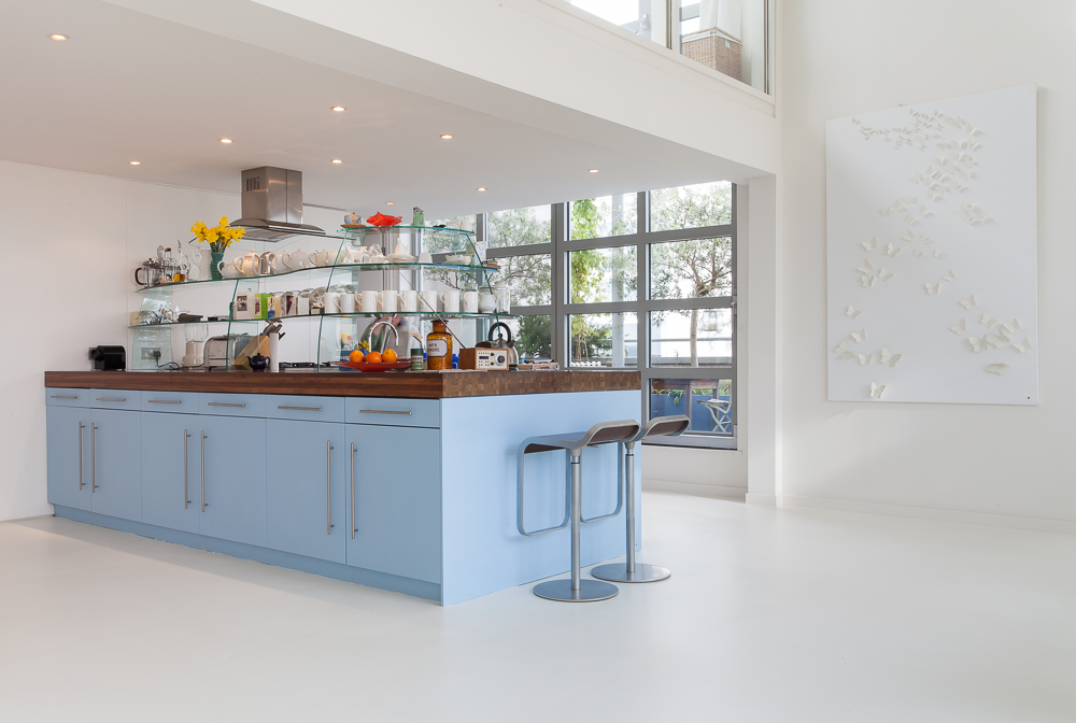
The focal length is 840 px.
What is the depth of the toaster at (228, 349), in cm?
510.5
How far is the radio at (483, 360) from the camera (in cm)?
394.9
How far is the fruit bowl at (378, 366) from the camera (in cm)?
383.8
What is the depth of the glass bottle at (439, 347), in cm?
383.2
